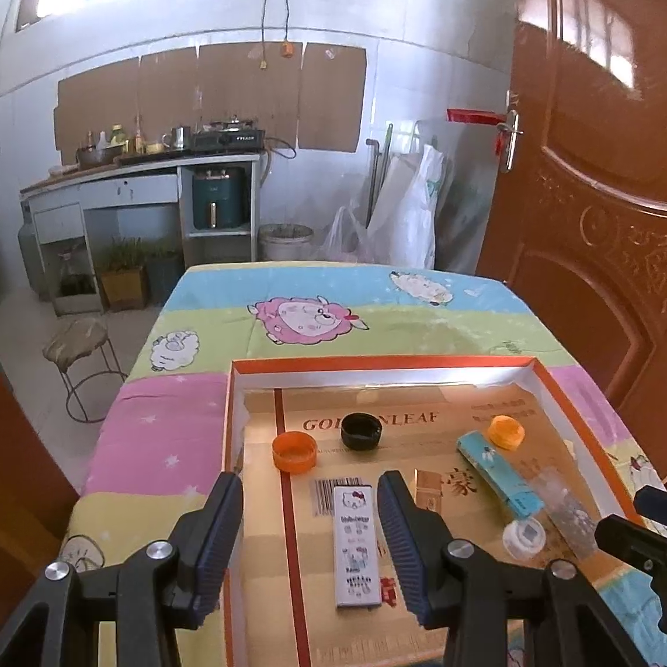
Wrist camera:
**Question:** I'm about to grab the orange cap at pixel <294, 447>. How wide is it?
Options: 0.4 cm | 1.5 cm | 0.7 cm | 3.0 cm
**Answer:** 3.0 cm

**Question:** If you measured straight from the orange cap at pixel <294, 447> to the cartoon sheep cloth at pixel <174, 350> with a ruler, what would you get?
Options: 29.8 cm | 18.2 cm | 48.6 cm
**Answer:** 18.2 cm

